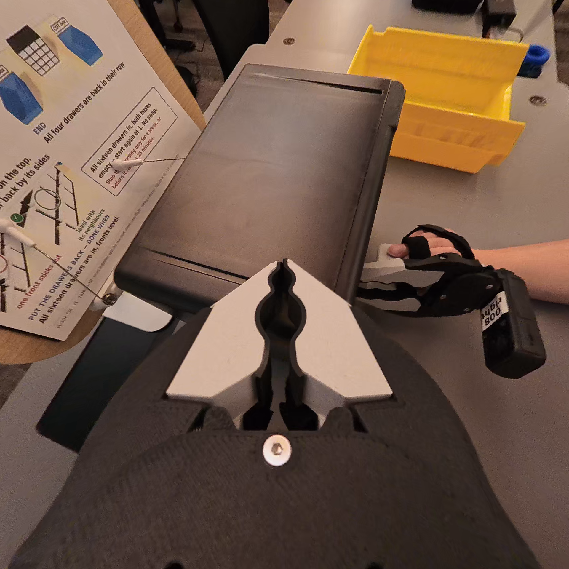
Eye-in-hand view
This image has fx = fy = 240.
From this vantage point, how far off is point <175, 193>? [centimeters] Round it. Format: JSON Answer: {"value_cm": 19}
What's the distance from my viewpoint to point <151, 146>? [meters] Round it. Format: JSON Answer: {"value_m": 0.26}
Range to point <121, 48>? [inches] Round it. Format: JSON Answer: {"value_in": 9}
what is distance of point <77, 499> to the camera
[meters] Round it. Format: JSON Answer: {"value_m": 0.05}
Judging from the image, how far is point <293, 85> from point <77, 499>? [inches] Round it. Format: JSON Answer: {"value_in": 12}
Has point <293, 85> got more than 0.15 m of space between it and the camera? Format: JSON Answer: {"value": true}
